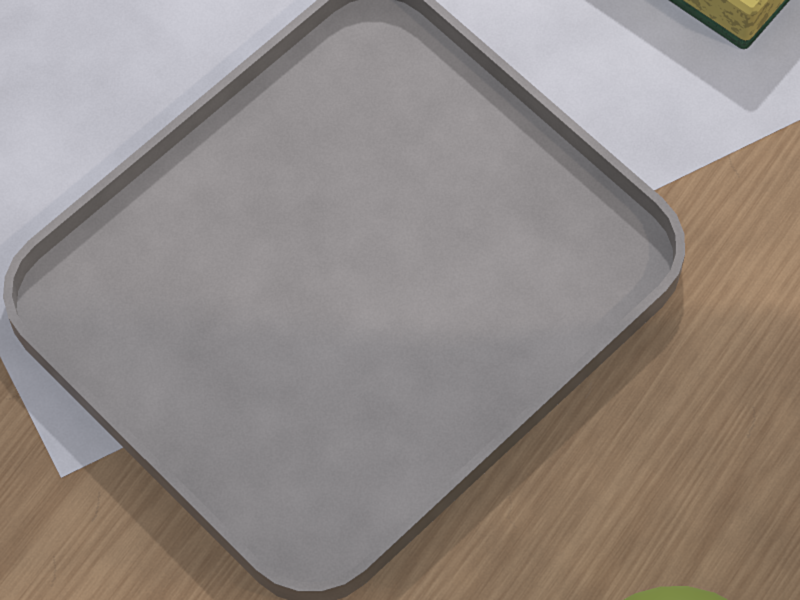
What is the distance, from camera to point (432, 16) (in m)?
0.98

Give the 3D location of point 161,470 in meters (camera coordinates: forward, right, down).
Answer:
(0.900, -0.085, 0.061)

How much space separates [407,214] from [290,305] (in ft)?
0.19

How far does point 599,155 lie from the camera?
3.126 feet

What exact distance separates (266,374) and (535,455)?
103 millimetres

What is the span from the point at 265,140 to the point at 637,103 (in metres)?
0.14

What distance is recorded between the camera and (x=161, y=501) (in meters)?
0.91

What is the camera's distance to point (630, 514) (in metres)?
0.91

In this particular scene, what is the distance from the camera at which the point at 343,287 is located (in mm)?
942

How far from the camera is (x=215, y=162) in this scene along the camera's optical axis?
96.5 cm

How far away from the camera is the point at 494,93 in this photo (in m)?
0.98

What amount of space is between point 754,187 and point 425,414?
15.8 cm

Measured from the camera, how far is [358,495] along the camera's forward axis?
0.91 m

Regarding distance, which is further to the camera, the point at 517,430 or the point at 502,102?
the point at 502,102

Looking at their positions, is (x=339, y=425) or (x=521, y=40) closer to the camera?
(x=339, y=425)

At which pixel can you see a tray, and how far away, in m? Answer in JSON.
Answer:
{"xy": [343, 287], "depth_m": 0.942}

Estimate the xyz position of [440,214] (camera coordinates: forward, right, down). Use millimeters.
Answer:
(955, 15, -32)
